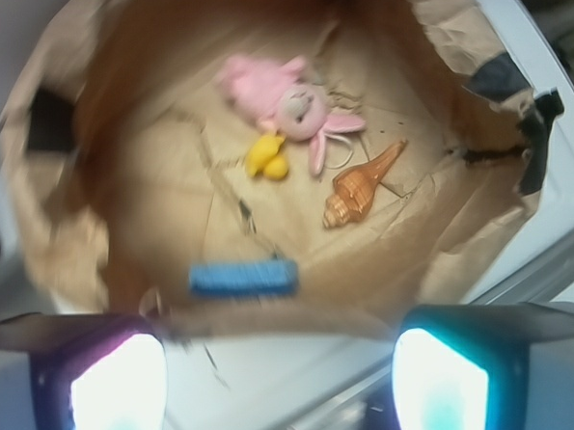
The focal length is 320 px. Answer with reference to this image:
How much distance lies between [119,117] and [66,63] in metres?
0.080

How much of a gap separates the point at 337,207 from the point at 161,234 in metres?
0.133

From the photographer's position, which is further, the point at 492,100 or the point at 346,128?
the point at 346,128

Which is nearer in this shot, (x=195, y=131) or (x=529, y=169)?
(x=529, y=169)

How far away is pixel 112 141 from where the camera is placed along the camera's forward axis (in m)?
0.235

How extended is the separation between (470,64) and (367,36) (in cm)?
11.6

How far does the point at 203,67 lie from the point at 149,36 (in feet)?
0.146

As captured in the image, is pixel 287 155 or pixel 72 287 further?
pixel 287 155

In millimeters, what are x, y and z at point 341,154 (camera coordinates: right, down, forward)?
(41, -45, 243)

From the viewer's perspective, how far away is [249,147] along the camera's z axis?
240 mm

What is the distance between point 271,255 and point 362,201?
76 mm

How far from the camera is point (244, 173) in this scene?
24.0 cm

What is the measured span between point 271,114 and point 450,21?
0.381ft

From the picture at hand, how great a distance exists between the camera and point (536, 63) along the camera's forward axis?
0.241 metres

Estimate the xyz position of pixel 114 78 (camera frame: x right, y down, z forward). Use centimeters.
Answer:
(-11.7, -9.3, 20.6)

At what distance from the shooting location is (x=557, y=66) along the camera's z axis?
242 mm

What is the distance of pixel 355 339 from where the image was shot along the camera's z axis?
0.240m

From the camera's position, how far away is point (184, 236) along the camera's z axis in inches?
9.38

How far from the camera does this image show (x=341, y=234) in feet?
0.786

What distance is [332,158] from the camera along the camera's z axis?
0.796ft

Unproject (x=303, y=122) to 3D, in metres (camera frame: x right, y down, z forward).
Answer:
(0.011, -0.063, 0.218)
